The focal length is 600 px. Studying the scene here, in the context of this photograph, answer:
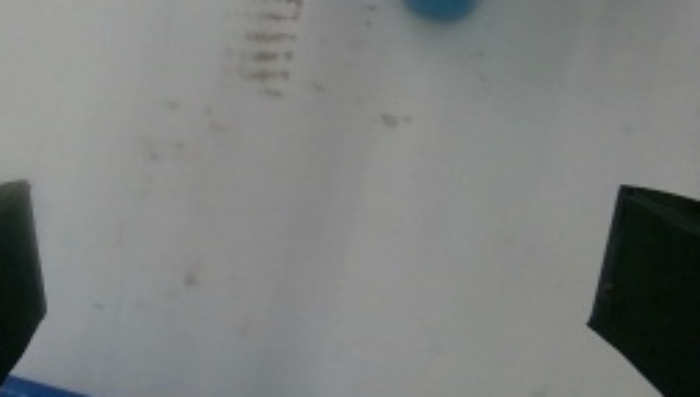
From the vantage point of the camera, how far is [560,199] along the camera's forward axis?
0.334 meters

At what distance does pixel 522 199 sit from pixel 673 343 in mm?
257

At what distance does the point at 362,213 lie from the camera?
334 millimetres

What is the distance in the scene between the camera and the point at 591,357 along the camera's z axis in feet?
1.088

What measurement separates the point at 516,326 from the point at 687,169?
0.118 meters

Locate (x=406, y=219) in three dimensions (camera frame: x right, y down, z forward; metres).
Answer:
(0.029, 0.011, 0.334)

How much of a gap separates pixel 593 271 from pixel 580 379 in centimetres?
5.6

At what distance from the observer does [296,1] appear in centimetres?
33.9

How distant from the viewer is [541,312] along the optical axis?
332mm

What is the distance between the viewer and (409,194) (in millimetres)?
335

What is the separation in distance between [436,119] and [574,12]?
3.62 inches

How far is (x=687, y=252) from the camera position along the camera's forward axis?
0.080m

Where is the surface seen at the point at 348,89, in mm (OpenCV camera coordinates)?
(-2, -61, 337)

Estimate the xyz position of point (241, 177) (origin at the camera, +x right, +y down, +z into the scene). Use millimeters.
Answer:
(-63, -12, 335)

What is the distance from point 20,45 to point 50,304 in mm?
161

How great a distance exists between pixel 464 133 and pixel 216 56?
0.479ft

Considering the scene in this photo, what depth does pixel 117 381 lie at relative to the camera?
1.087 feet

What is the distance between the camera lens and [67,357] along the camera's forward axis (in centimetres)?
33.2
